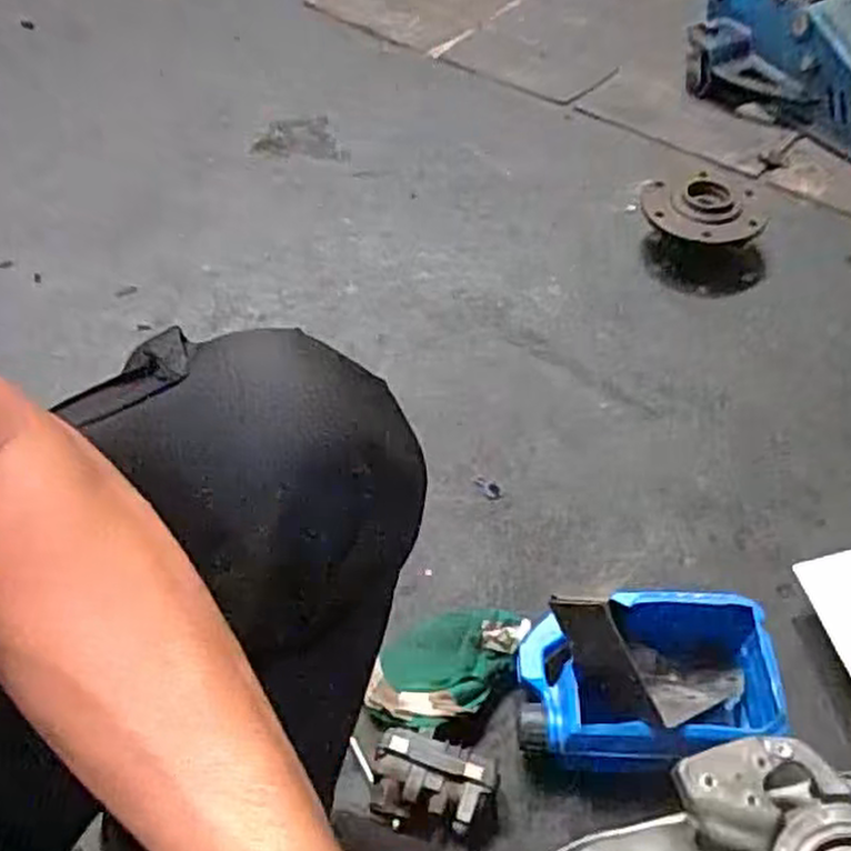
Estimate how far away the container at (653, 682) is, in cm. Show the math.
Edge pixels: (517, 681), (782, 681)
Real size: about 23.3 cm
Size in pixels = 782 - 517 = 265 px
Focal length: about 840 px
Distance = focal length * real size / size in pixels = 840 * 23.3 / 265 = 73.9 cm
